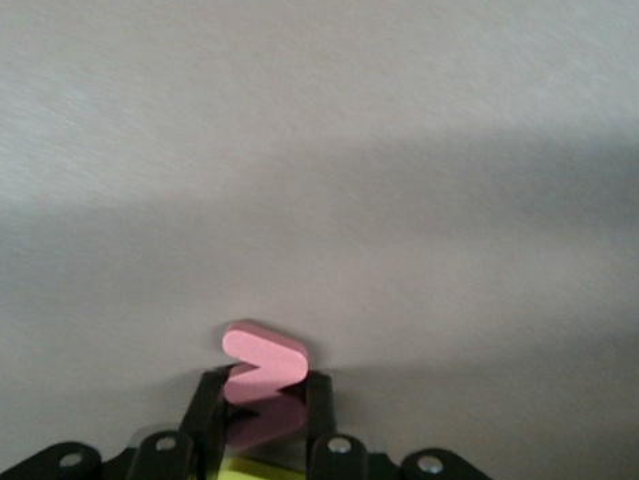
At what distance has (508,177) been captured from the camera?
15.2 centimetres

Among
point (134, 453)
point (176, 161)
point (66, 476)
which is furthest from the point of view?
point (176, 161)

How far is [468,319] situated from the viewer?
159 mm

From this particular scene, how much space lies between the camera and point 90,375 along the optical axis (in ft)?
0.52

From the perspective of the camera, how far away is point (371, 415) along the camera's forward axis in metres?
0.16

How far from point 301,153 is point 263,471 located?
93 millimetres

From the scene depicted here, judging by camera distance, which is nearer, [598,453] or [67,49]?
[67,49]

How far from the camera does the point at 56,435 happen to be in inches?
6.39

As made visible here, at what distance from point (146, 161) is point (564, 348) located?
135mm

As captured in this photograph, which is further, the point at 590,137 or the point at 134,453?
the point at 590,137

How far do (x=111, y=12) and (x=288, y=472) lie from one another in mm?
142

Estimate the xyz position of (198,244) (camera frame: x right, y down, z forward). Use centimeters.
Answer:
(-3.6, 0.1, 15.4)

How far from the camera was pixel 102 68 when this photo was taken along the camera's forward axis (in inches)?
5.74

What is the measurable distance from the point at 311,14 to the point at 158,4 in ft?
0.14

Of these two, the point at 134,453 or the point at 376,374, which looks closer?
the point at 134,453

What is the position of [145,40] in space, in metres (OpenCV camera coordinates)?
(-0.049, -0.056, 0.145)

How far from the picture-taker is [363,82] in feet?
0.48

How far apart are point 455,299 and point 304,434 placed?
60mm

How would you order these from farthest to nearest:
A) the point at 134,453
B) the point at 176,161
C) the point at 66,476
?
the point at 176,161 → the point at 134,453 → the point at 66,476

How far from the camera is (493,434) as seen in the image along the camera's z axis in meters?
0.16

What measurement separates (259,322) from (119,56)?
8.7 centimetres

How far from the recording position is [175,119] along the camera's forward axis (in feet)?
0.49

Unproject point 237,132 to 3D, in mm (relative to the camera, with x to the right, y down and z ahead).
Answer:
(-23, -31, 149)
